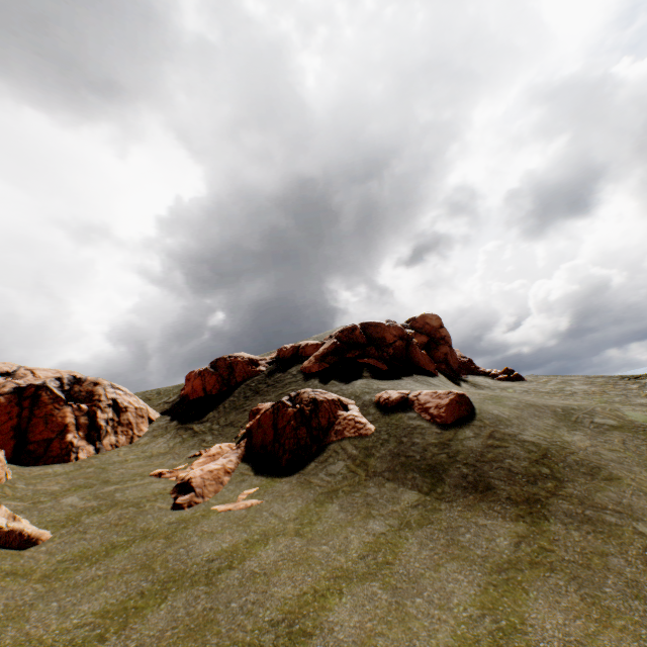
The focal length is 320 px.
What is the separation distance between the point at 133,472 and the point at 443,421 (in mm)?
15864

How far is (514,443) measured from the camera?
1342 centimetres

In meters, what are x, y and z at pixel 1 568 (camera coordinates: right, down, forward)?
(-8.76, 6.67, 8.80)

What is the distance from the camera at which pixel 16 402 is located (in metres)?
19.4

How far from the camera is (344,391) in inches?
816

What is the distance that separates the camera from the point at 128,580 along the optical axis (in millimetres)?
8648

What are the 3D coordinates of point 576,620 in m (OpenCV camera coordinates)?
(5.32, 6.23, 6.79)

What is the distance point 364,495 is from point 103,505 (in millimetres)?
10379

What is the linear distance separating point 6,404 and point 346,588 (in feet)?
73.4

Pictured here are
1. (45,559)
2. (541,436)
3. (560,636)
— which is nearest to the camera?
(560,636)

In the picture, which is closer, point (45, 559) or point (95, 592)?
point (95, 592)

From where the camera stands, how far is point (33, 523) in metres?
11.5

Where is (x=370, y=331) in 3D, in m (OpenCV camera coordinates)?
(4.17, 0.67, 28.67)

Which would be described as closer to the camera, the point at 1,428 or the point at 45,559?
the point at 45,559

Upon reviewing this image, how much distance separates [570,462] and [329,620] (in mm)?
10568

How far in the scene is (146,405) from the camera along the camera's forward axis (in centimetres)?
2541

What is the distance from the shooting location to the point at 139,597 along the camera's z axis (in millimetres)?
8031

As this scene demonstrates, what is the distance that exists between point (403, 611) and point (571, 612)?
359cm

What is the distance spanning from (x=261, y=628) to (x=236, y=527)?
14.8 feet

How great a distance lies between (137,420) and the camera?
78.0ft

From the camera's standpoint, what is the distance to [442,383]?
25.5m

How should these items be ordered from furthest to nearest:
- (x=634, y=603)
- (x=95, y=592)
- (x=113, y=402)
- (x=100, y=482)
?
(x=113, y=402)
(x=100, y=482)
(x=95, y=592)
(x=634, y=603)

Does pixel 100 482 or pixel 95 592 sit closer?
pixel 95 592
